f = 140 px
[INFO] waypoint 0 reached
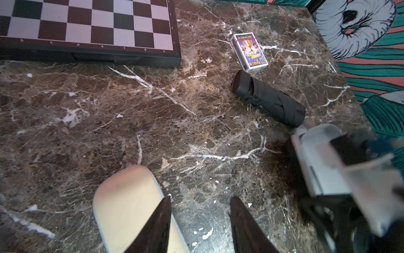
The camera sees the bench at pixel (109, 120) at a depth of 23 cm.
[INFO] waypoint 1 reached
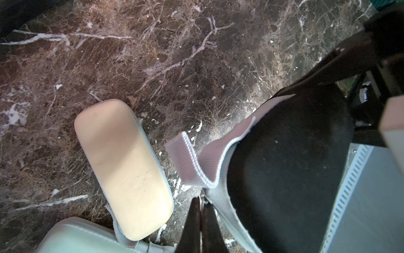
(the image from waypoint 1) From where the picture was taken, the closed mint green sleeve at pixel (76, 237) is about 17 cm away.
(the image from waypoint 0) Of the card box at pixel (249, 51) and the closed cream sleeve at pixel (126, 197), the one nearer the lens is the closed cream sleeve.
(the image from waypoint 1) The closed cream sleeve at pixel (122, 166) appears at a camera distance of 18 cm.
